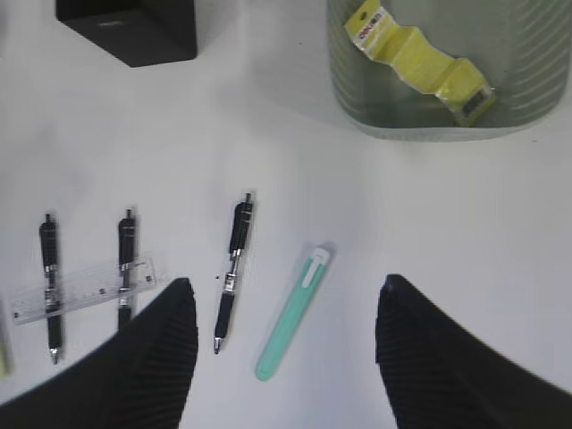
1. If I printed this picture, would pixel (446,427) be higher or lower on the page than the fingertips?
Lower.
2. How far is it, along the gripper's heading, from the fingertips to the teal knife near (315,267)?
Approx. 21.6 cm.
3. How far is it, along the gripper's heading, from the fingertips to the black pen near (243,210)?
Approx. 25.6 cm.
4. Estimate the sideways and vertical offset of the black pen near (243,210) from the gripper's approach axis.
Left by 3.1 cm / down by 10.1 cm.
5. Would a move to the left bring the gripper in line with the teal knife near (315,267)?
No.
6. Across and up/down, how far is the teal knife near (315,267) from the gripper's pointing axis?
Right by 3.1 cm / down by 13.7 cm.
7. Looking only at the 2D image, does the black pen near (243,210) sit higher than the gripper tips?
Yes.
